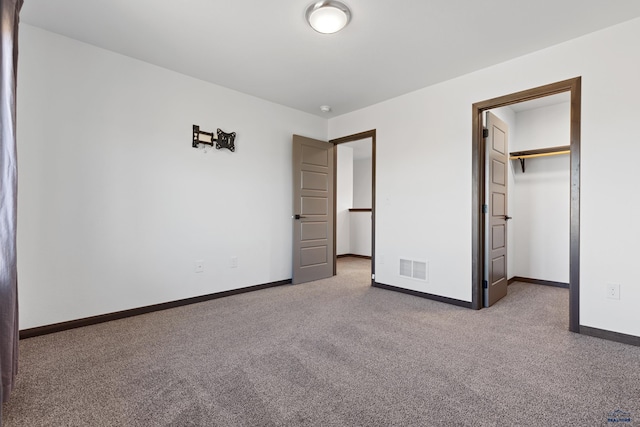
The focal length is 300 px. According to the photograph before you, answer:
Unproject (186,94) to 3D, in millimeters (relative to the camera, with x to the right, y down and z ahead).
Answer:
(-1483, -1322, 3322)

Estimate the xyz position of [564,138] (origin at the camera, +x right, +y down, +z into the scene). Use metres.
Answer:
(3.33, -1.02, 4.07)

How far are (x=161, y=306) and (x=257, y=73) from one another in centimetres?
268

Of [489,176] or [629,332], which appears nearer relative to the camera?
[629,332]

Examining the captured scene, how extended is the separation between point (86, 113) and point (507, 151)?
4624 millimetres

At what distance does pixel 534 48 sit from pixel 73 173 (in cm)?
427

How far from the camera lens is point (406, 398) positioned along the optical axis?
5.32ft

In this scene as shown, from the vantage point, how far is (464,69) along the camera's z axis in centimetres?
314

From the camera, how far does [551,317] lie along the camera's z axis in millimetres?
2893

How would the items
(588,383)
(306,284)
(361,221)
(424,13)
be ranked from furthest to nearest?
1. (361,221)
2. (306,284)
3. (424,13)
4. (588,383)

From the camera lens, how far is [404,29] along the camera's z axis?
96.3 inches

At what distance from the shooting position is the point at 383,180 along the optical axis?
4.04 meters

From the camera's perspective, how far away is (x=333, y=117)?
4.76 metres

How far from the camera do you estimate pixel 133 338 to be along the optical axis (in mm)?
2398

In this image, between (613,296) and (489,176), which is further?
(489,176)

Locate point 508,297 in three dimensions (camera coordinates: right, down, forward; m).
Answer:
(2.28, 1.01, 3.61)

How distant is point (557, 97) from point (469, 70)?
1.67 m

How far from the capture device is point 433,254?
3.51 metres

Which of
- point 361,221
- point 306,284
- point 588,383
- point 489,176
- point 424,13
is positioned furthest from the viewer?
point 361,221

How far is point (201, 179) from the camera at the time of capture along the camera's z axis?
135 inches

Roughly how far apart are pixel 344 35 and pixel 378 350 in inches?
99.9

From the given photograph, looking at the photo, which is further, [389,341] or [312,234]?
[312,234]

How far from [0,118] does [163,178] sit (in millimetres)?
1830
